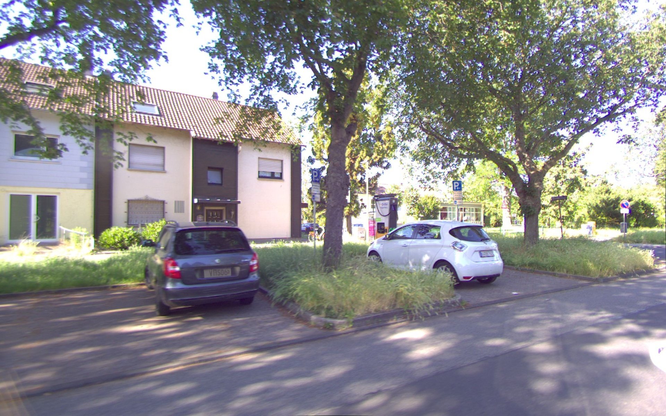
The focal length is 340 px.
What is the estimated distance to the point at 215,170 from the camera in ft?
68.5

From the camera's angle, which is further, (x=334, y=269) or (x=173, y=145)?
(x=173, y=145)

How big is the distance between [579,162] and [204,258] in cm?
3573

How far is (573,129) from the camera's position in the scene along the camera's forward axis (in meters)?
10.9

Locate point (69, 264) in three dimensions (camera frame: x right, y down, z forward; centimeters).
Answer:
(-726, 141, 931)

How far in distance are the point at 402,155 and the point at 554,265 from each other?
29.7 feet

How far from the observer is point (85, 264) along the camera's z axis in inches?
365

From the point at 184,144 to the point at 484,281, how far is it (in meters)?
18.1

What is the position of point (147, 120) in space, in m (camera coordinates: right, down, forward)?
(-10.24, -4.69, 18.57)

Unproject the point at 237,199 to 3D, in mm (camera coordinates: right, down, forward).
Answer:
(-5833, -620, 20406)

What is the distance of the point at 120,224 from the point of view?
1834 centimetres

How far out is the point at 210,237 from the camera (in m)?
5.49

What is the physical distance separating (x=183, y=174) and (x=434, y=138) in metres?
14.3

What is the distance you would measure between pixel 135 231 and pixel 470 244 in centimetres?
1604

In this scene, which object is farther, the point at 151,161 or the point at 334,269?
the point at 151,161

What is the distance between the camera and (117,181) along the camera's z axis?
18.3 metres

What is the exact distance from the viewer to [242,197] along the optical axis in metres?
22.1

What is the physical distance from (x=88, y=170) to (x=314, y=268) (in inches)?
632

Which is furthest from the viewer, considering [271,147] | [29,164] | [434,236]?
[271,147]

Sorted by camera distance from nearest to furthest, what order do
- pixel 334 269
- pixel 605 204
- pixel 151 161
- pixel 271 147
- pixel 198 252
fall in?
pixel 198 252
pixel 334 269
pixel 151 161
pixel 271 147
pixel 605 204

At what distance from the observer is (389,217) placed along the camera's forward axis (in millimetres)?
12474

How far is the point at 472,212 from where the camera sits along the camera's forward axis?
60338 millimetres

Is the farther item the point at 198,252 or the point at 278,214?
the point at 278,214
